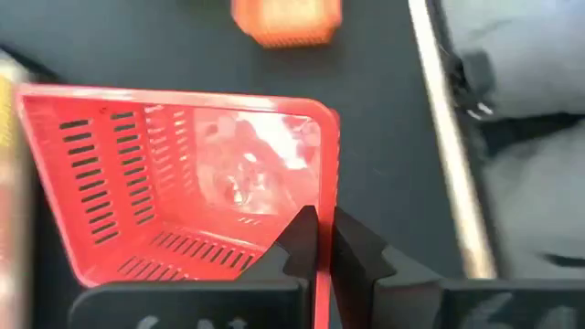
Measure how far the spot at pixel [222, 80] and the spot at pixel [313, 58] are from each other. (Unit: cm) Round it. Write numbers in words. eleven centimetres
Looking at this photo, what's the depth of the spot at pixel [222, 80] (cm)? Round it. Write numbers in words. thirty-seven centimetres
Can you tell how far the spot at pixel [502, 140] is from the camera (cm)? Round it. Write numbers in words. thirty-five centimetres
